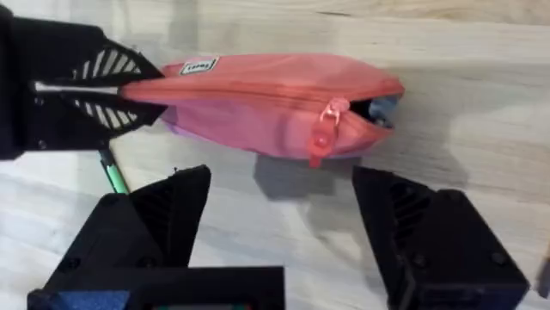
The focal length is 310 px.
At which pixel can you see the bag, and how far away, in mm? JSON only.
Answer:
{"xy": [275, 102], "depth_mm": 223}

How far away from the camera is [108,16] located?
0.350 m

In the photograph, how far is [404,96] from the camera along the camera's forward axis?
0.277 meters

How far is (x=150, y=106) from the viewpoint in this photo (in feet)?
0.841

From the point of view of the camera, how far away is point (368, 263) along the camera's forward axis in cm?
30.4

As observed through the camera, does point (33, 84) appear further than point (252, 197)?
No

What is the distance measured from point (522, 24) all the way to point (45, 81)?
1.168ft

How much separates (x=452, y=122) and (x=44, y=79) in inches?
12.38

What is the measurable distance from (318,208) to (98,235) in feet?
0.727

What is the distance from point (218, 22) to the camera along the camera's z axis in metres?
0.316

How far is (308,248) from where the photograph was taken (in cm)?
31.9

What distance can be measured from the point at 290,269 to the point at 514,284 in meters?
0.253

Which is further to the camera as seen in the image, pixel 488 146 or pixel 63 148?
pixel 488 146

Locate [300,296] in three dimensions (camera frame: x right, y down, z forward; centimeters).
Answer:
(2.2, 15.2, 32.8)

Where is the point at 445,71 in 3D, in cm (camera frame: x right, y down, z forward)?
(14.1, -6.7, 26.6)

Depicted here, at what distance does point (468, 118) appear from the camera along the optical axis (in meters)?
0.265

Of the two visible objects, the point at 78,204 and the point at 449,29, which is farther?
the point at 78,204

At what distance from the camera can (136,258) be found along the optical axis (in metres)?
0.109
